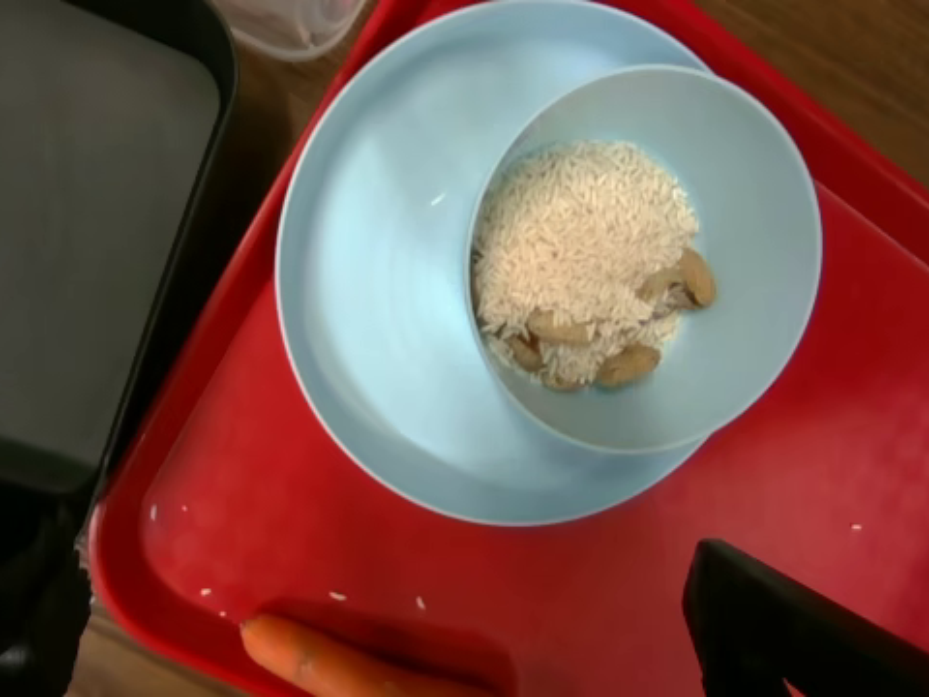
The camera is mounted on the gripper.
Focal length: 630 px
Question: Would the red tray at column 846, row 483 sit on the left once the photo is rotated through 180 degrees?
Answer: Yes.

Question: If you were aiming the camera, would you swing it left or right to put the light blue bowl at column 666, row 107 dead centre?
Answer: Right.

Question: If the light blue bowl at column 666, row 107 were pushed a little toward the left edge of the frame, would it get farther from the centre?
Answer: No.

